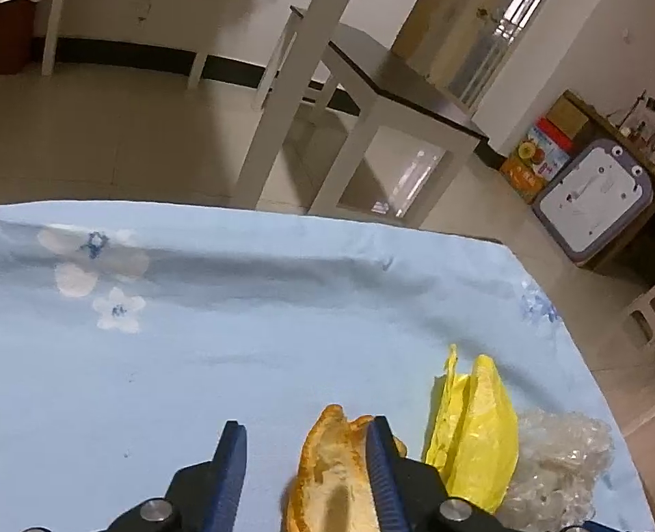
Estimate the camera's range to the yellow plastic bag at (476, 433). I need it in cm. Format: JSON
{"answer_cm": 16.5}
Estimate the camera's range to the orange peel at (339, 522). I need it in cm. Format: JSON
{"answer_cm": 11.4}
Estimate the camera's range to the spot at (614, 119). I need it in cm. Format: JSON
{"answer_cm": 237.0}
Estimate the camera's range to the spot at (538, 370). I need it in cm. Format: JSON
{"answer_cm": 24.3}
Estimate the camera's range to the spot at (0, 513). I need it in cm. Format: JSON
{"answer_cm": 8.2}
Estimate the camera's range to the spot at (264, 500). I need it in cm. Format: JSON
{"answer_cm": 12.9}
